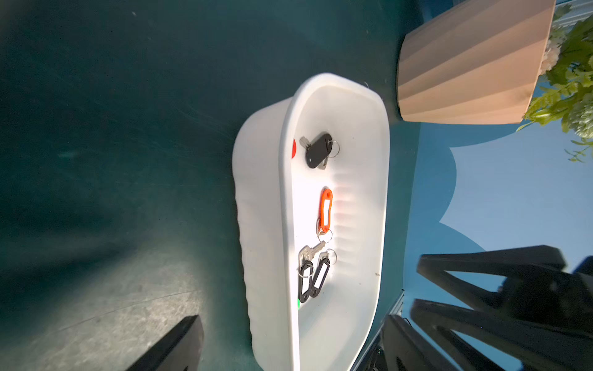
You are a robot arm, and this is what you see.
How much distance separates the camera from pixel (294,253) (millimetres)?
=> roughly 112mm
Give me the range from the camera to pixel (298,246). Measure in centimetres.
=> roughly 21.9cm
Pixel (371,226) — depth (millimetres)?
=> roughly 234mm
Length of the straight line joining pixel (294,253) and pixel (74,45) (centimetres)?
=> roughly 13.0cm
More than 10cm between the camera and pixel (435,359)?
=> no
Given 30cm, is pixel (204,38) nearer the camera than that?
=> yes
